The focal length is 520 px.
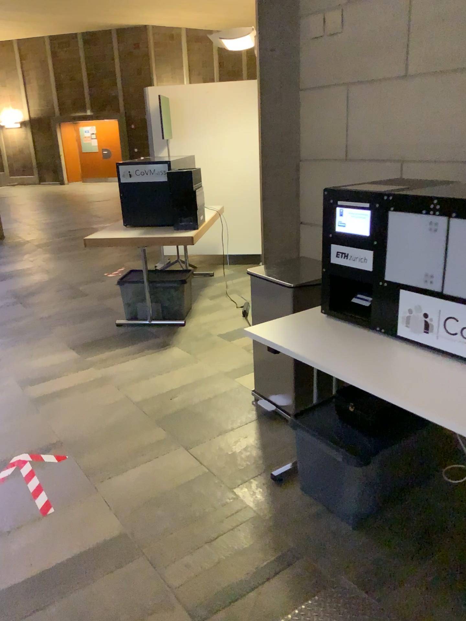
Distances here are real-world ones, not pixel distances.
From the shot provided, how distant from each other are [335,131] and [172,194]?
156 cm

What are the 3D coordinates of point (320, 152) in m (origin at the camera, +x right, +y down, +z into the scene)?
(0.53, -0.90, 3.07)

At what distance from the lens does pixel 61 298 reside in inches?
191

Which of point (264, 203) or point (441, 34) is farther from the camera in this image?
point (264, 203)

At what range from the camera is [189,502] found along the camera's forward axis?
213cm

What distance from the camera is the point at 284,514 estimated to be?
80.1 inches

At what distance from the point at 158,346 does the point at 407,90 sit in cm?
229

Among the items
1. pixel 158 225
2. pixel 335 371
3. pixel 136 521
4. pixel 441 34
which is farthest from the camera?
pixel 158 225

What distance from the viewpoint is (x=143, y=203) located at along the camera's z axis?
4.19 m

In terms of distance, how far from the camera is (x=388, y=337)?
1.88 meters

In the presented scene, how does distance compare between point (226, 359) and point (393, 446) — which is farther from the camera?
point (226, 359)

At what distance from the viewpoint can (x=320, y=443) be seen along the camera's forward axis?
1.94m

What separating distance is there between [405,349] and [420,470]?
0.72m

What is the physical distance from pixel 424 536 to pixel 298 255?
6.38 feet

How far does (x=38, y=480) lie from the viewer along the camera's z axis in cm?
231

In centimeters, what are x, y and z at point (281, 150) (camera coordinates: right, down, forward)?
(31, -96, 321)

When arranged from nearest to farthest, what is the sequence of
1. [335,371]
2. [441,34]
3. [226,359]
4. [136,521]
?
[335,371]
[136,521]
[441,34]
[226,359]

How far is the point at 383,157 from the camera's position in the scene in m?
2.70

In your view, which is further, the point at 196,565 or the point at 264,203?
the point at 264,203

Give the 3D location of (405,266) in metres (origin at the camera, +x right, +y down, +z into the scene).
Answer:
(0.59, -0.13, 1.75)

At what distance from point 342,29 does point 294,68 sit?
0.38 metres

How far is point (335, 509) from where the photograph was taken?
2010 millimetres

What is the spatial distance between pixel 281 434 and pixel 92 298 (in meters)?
2.80
